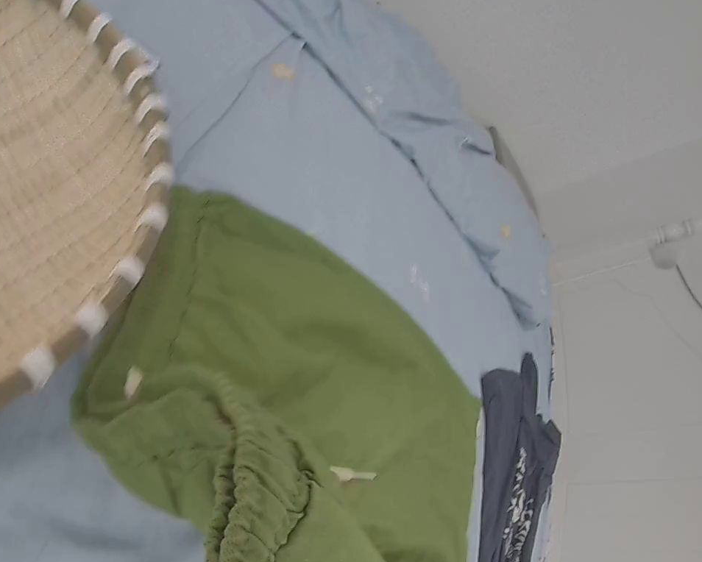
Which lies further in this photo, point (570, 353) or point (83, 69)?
point (570, 353)

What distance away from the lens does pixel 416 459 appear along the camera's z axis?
0.37 m

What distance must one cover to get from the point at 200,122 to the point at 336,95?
0.915ft

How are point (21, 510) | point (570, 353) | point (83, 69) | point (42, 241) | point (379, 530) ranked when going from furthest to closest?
point (570, 353) → point (379, 530) → point (83, 69) → point (42, 241) → point (21, 510)

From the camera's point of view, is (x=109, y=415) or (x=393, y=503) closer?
(x=109, y=415)

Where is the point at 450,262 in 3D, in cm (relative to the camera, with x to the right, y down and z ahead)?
(16.0, -3.2, 64.6)

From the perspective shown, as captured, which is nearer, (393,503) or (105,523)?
(105,523)

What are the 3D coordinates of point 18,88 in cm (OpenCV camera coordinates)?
(-18.8, -13.9, 17.8)

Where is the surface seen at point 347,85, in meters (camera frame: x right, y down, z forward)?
(0.007, -0.284, 0.564)

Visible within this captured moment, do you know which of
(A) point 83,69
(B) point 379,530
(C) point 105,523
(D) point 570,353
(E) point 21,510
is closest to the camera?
(E) point 21,510

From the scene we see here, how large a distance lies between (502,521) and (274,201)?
1.956 feet

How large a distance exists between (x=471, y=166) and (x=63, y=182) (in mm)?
690

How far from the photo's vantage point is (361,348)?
1.122ft

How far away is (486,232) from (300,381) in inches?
23.46

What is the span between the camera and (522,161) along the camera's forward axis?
5.567 ft

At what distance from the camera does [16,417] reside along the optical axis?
0.422ft

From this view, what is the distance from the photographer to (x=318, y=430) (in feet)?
0.87

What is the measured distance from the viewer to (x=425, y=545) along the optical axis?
332 millimetres

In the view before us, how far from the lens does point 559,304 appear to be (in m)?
1.27

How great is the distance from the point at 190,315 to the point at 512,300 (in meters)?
0.79

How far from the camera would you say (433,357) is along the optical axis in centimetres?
46.4

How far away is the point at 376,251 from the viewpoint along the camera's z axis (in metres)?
0.46

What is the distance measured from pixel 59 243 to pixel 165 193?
73 mm
